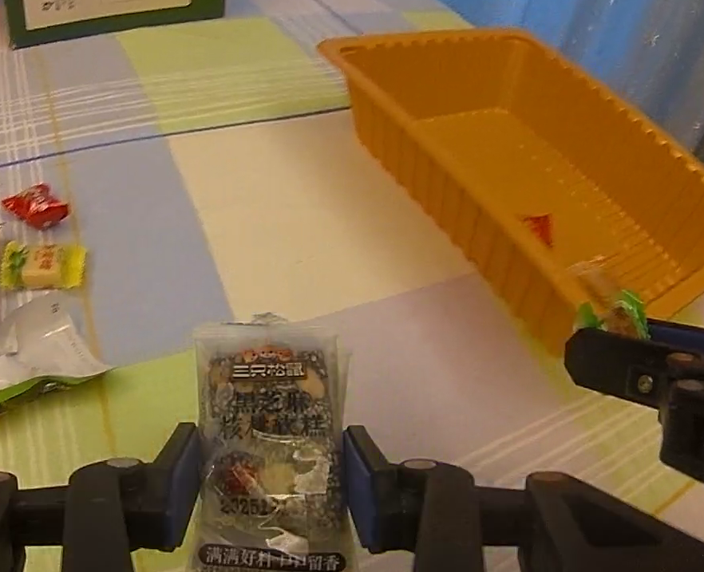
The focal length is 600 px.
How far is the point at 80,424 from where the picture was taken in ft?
0.767

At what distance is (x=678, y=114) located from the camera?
1.032 metres

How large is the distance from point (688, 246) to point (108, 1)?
50.2 cm

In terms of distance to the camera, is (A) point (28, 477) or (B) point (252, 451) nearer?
(B) point (252, 451)

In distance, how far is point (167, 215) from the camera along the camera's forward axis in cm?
32.7

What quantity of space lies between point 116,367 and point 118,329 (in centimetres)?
2.2

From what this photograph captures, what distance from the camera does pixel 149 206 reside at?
1.085 ft

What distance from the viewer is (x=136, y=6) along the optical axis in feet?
1.508

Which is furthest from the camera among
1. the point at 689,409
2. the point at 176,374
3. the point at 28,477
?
the point at 176,374

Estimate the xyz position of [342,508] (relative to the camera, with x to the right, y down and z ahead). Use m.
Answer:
(-0.001, 0.053, 0.135)

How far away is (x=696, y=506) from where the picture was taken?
0.262 metres

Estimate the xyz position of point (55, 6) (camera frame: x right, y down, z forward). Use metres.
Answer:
(-0.244, -0.241, 0.421)

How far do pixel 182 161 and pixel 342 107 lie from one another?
0.138 metres

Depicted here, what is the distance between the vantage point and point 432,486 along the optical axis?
0.097 m

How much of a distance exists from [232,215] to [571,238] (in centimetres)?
22.3

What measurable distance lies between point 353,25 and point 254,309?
14.58 inches

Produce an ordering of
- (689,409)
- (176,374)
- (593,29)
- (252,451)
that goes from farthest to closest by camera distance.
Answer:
(593,29), (176,374), (252,451), (689,409)

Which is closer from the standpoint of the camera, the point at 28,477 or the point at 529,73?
the point at 28,477

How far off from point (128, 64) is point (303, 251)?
0.792 feet

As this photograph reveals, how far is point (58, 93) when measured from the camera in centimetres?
38.8

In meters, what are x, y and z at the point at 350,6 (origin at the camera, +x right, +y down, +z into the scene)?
(0.005, -0.294, 0.582)

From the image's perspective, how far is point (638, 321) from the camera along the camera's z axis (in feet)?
0.630

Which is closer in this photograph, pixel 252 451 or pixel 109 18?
pixel 252 451
